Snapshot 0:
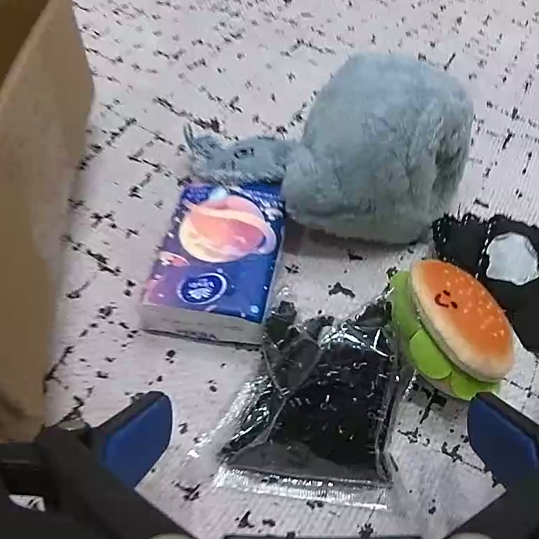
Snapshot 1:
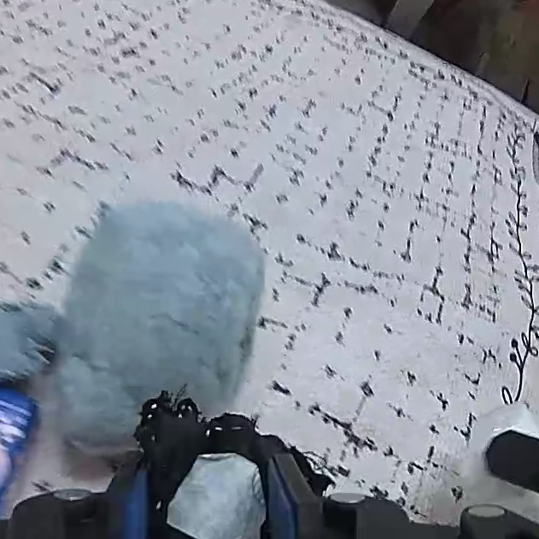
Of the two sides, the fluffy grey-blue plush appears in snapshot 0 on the right.
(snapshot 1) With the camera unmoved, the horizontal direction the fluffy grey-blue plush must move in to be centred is right.
